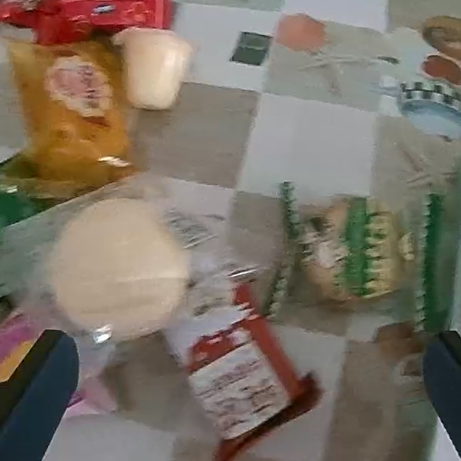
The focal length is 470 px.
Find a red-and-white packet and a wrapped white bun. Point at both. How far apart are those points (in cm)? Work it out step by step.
Red-and-white packet: at (241, 378), depth ≈ 17.5 cm
Wrapped white bun: at (117, 268), depth ≈ 16.4 cm
Difference in the image plane ≈ 6.3 cm
Depth difference = 17.5 − 16.4 = 1.1 cm
Straight-line distance = √(difference in the image plane² + depth difference²) = √(6.3² + 1.1²) = 6.4 cm
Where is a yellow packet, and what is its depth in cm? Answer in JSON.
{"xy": [70, 101], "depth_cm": 20.3}
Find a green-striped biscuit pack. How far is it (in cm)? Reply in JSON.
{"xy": [355, 259], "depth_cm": 19.4}
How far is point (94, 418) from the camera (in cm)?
19.3
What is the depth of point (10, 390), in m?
0.080
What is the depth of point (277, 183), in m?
0.232
